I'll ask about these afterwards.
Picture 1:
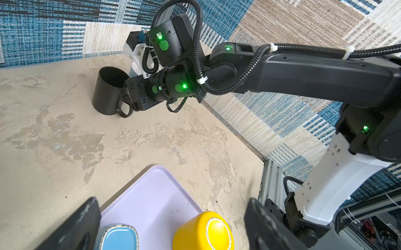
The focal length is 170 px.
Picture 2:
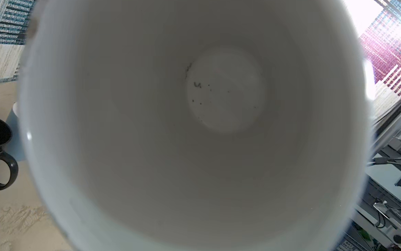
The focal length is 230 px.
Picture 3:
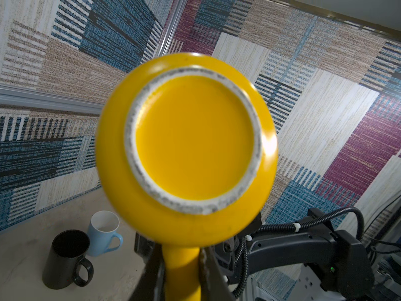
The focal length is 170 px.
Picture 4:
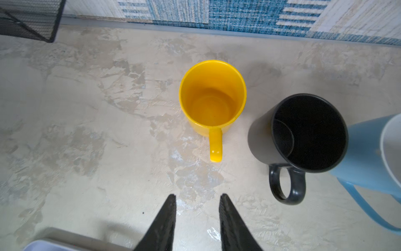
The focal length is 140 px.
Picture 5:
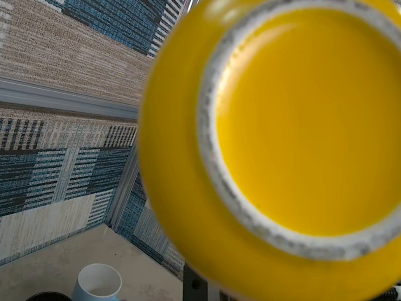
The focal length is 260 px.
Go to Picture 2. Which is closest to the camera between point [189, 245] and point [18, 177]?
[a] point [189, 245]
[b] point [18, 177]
a
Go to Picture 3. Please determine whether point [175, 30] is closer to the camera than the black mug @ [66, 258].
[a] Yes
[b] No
b
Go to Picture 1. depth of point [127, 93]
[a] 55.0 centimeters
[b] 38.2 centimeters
b
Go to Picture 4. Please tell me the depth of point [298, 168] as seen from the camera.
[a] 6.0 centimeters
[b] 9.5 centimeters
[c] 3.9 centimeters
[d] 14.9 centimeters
d
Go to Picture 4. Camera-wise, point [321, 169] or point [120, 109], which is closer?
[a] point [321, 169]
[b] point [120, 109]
a
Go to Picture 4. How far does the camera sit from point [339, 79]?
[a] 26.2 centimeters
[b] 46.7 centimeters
a
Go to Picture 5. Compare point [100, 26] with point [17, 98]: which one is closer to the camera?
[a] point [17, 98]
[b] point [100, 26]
a
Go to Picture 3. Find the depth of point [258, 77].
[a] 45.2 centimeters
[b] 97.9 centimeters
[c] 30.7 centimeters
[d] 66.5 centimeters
d
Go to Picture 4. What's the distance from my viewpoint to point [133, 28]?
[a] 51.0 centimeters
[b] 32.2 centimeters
b
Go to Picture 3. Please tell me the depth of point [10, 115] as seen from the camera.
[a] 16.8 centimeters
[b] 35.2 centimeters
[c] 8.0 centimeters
b
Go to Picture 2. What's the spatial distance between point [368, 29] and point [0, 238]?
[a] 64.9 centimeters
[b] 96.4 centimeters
b
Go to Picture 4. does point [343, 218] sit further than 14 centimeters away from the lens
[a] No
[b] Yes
b
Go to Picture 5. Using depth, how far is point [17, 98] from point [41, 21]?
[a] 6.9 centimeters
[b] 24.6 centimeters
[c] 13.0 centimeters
c
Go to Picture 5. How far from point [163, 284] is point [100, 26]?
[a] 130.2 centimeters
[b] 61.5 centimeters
b
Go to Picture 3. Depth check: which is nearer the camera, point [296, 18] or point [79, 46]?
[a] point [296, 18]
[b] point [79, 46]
b
